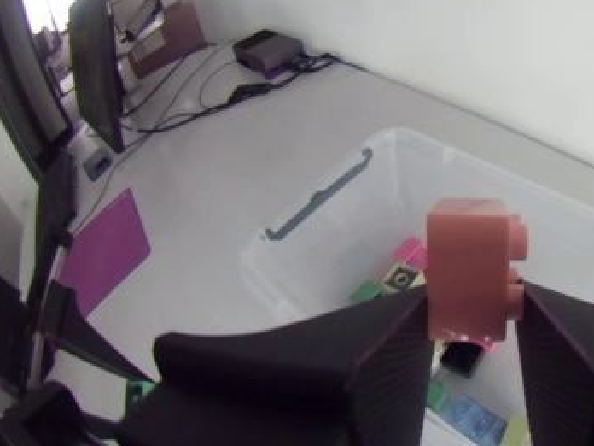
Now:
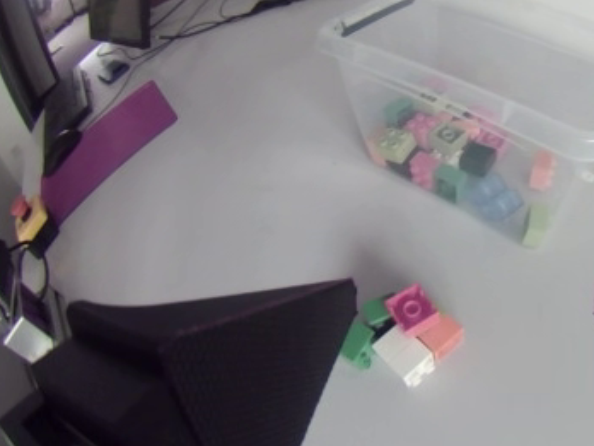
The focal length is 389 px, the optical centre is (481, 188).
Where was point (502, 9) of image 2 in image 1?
[480, 181]
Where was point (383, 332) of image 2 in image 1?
out of view
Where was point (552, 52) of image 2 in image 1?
[547, 242]
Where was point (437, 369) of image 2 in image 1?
out of view
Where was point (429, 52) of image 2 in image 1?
[398, 215]
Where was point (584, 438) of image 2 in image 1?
out of view
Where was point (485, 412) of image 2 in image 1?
out of view
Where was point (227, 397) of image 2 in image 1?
on the gripper
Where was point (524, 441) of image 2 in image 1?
out of view
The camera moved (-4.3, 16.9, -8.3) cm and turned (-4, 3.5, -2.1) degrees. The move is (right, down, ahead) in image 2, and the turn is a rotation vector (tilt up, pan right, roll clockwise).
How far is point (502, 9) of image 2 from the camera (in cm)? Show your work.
Same point in image 1: (480, 181)
Lens distortion: too large to triangulate
Depth ≈ 39.5 cm
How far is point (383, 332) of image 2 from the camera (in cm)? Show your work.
Same point in image 1: out of view, so can't triangulate
Depth ≈ 29.8 cm
